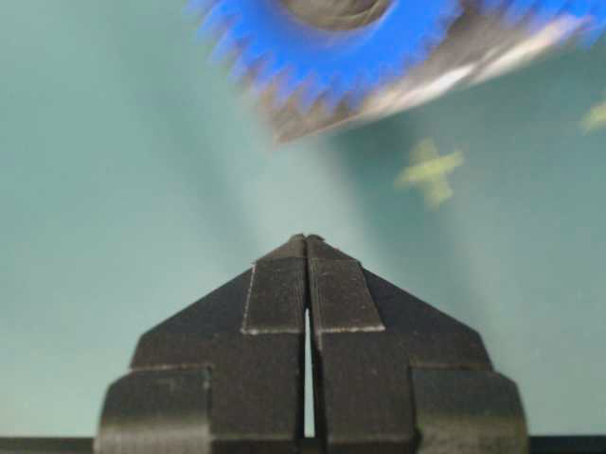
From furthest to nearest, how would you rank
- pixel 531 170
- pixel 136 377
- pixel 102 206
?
1. pixel 102 206
2. pixel 531 170
3. pixel 136 377

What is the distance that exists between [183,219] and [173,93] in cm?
5.4

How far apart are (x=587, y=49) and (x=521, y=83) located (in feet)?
0.078

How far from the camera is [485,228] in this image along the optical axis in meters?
0.245

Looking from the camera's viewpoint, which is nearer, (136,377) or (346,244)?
(136,377)

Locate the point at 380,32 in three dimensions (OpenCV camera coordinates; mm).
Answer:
(20, -50, 150)

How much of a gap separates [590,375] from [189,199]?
0.192 metres

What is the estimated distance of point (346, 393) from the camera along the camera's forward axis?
0.272 ft

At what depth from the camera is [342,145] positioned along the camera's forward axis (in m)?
0.234

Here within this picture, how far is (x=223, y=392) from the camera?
0.078 m

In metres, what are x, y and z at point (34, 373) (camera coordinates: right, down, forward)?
(-0.131, 0.068, 0.304)

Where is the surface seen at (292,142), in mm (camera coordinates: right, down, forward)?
(-3, -36, 236)

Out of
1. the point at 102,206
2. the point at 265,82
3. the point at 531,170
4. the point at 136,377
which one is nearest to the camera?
the point at 136,377

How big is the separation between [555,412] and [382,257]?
0.376ft

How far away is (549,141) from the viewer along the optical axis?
8.91 inches

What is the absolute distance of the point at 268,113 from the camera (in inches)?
8.24

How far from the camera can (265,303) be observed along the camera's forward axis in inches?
4.15

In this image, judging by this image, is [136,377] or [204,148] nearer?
[136,377]

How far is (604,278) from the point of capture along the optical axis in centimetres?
25.1

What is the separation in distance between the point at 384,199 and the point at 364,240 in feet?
0.067

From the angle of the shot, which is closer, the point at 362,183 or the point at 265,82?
the point at 265,82

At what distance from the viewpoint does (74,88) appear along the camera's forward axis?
23.4cm

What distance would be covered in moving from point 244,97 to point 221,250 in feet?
0.220
